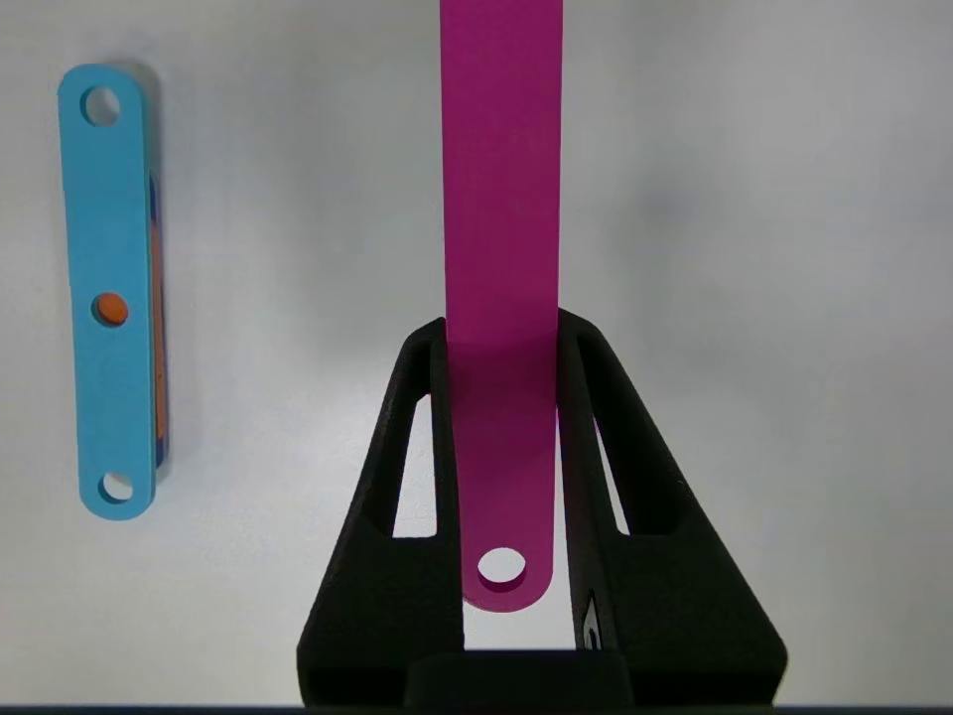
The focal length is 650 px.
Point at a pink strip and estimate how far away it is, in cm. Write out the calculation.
Location: (500, 149)
Edge pixels: (447, 306), (557, 306)
Size in the image = 557 − 447 = 110 px
True size ≈ 2.0 cm
Depth = focal length × true size ÷ size in the image = 650 × 2.0 ÷ 110 = 11.8 cm
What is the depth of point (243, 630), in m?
0.206
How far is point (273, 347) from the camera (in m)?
0.185
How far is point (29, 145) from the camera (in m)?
0.169
